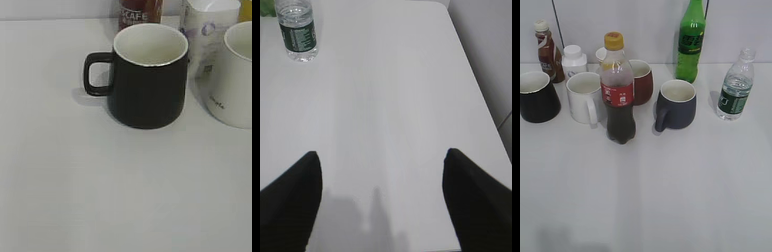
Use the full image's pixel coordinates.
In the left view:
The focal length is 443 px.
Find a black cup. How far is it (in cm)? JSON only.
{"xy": [145, 75], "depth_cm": 45.5}
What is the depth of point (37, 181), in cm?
45.3
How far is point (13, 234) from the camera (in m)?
0.41
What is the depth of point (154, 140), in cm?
49.0
